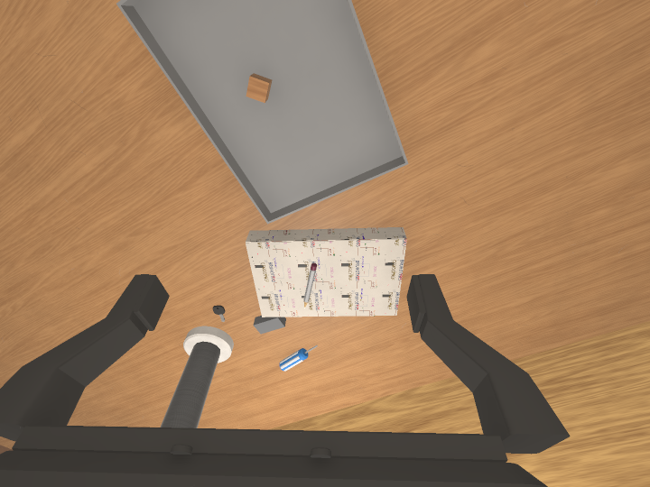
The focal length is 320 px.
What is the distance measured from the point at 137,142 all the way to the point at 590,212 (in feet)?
1.99

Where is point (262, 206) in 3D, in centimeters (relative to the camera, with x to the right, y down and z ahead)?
(-8.4, -4.9, 42.8)

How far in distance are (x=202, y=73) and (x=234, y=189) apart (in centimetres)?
14.1

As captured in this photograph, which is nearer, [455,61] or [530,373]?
[455,61]

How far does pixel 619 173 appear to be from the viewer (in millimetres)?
408

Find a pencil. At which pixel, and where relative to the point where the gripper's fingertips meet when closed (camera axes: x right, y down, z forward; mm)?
(310, 283), offset (-6, 43, 350)

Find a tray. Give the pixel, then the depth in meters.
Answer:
(305, 107), 0.366 meters

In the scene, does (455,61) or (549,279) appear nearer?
(455,61)

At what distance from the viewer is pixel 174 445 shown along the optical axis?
0.08 metres

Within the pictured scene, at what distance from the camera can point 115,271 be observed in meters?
0.52

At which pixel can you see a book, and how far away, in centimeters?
(340,273), 47.4 centimeters

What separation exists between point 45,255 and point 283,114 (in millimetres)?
448

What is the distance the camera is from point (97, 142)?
15.65 inches

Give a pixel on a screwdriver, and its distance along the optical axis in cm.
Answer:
[294,359], 61.4 cm

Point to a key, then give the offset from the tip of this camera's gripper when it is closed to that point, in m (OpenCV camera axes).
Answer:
(219,311), offset (-0.170, 0.104, 0.439)

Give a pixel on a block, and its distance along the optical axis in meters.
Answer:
[258,87], 0.336 meters

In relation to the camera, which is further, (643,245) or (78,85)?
(643,245)

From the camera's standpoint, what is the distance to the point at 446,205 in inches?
17.27

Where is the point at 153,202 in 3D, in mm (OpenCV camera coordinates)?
(-240, -57, 445)

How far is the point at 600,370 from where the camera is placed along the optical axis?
65.1 cm

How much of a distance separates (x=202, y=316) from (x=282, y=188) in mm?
304

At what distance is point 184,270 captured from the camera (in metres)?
0.52

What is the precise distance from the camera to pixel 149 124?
384mm
